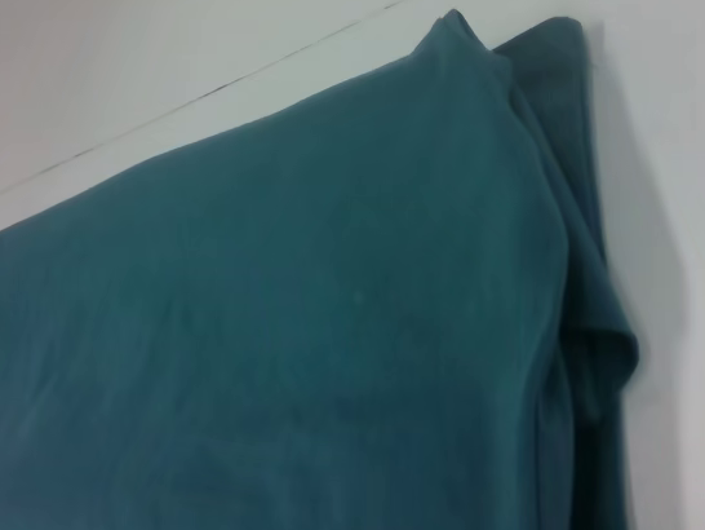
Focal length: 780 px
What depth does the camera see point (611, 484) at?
approximately 21.4 cm
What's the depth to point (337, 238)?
approximately 31.4 cm
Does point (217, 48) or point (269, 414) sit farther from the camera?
point (217, 48)
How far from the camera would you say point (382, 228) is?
approximately 30.4 cm
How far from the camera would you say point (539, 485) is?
approximately 21.9 cm
